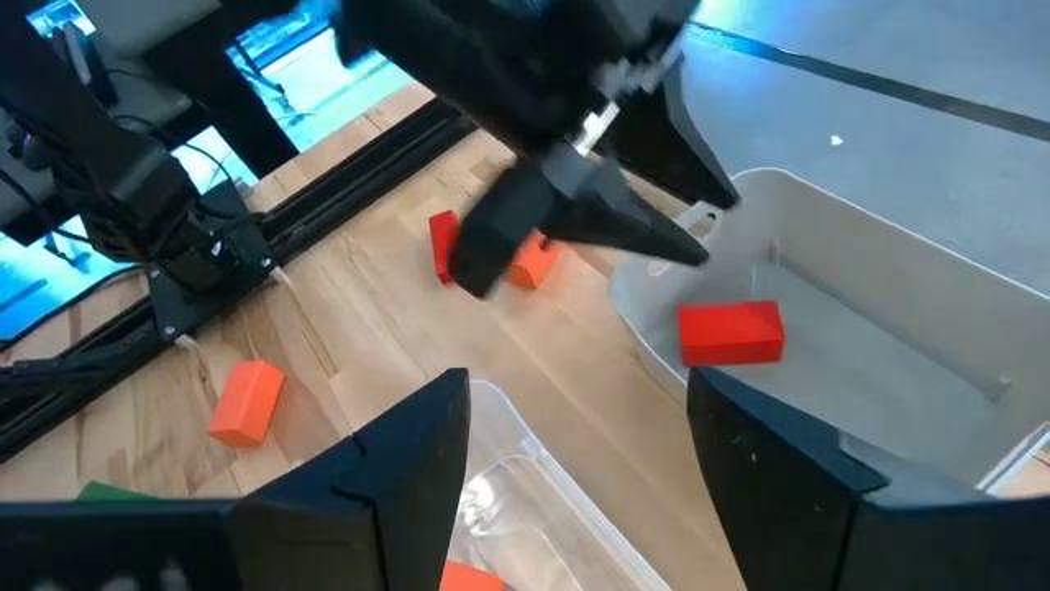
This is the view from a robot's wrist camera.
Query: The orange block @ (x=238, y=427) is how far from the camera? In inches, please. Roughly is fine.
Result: 16 in
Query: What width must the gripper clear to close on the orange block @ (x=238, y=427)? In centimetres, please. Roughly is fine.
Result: 4 cm
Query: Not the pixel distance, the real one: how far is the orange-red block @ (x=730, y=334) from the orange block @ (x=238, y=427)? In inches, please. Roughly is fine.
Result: 14 in
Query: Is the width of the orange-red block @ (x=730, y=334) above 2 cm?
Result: yep
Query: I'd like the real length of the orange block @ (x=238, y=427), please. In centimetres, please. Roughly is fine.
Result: 7 cm
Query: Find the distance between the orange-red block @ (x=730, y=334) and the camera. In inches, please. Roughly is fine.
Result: 13 in
